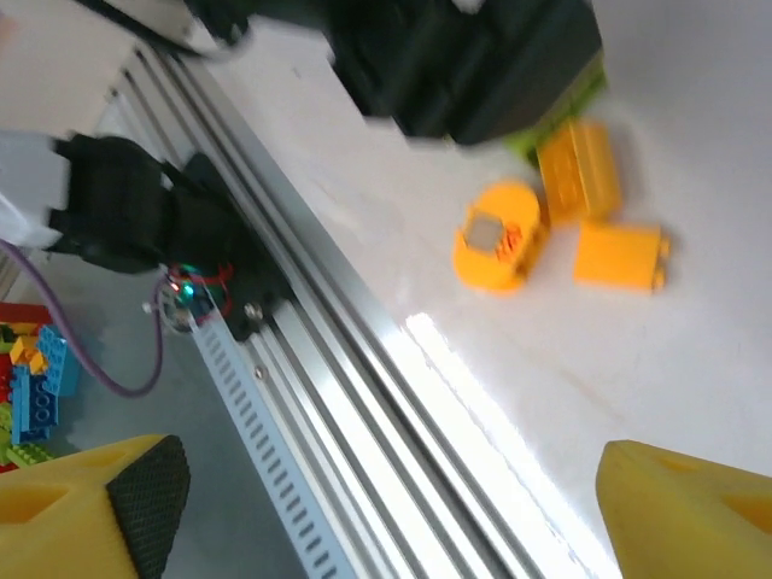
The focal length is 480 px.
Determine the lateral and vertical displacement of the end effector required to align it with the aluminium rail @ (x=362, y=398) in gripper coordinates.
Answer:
0.7 inches to the left, then 5.9 inches down
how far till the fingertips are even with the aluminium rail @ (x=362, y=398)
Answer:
roughly 7.9 inches
